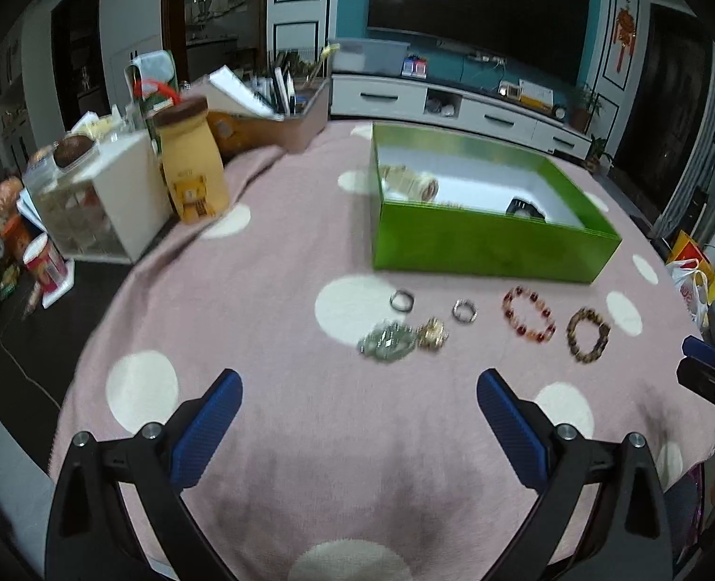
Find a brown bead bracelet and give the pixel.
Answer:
[588,335]

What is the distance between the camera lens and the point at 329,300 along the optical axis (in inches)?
9.24

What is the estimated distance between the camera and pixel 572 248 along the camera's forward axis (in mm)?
228

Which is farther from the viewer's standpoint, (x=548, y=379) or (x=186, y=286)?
(x=186, y=286)

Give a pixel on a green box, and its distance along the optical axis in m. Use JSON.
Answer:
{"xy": [476, 246], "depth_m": 0.233}

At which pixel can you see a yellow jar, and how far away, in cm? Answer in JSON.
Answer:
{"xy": [193, 168], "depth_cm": 24.8}

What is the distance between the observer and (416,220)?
0.706ft

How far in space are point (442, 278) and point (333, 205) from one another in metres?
0.15

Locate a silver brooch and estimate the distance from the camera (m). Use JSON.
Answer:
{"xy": [386, 340], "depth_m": 0.209}

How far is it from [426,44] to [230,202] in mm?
2060

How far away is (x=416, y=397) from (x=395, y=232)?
0.413ft

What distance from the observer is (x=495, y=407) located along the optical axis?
0.296ft

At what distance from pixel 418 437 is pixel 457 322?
0.331ft

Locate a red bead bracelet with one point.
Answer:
(529, 314)

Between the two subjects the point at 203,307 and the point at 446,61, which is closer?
the point at 203,307

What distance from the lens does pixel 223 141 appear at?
0.35 m

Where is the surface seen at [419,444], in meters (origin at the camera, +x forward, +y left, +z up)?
(0.164, -0.040, -0.099)

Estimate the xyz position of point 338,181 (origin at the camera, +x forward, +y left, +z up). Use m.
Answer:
(0.361, 0.024, 0.142)

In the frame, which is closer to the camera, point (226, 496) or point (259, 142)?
point (226, 496)

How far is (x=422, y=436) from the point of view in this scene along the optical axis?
0.549 ft

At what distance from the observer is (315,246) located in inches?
10.88

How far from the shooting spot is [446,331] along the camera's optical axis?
0.22 m
